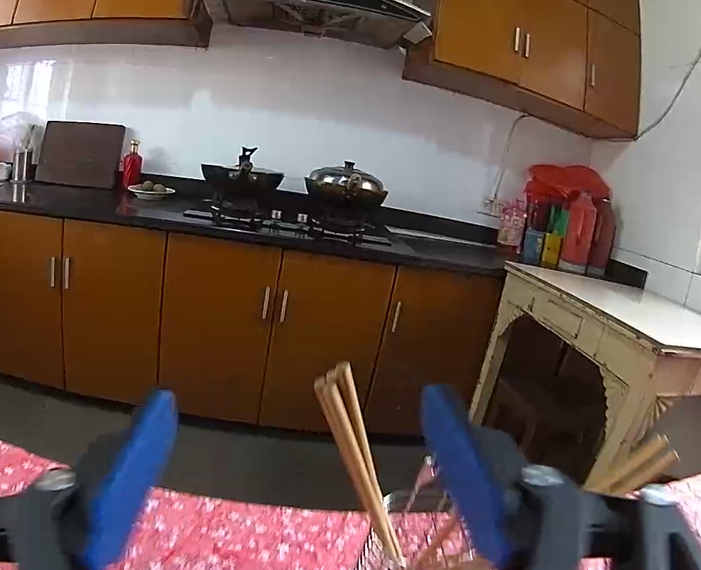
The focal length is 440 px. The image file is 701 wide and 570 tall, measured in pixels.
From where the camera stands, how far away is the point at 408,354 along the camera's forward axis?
154.4cm

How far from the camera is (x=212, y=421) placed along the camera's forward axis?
1577 mm

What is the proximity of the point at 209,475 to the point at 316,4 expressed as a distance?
165.8 cm

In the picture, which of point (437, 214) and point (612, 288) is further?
point (437, 214)

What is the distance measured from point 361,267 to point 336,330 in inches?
9.08

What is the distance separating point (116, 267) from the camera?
1292 millimetres

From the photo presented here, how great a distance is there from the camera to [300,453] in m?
1.515

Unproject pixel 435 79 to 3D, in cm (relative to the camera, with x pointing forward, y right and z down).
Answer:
(175.4, 38.8, -88.8)

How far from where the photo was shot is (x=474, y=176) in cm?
199.8

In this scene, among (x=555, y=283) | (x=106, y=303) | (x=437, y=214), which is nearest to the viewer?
(x=555, y=283)

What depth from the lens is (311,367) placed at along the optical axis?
4.916ft

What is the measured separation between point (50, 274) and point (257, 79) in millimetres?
1176

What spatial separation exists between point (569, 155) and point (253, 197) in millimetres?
1644

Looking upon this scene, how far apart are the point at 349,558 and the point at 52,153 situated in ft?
6.514

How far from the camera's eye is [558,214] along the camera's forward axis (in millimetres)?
1915

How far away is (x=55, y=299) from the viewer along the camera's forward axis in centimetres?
127.9

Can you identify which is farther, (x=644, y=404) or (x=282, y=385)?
(x=282, y=385)

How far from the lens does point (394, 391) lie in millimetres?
1581

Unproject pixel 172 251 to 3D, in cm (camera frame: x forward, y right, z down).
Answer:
(131.3, -56.2, -10.5)

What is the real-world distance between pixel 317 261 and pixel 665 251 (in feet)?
4.863

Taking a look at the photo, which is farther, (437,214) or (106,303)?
(437,214)

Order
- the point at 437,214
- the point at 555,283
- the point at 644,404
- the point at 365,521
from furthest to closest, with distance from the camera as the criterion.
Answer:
the point at 437,214, the point at 555,283, the point at 644,404, the point at 365,521

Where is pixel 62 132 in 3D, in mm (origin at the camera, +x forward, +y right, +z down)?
(1575, -1273, -690)
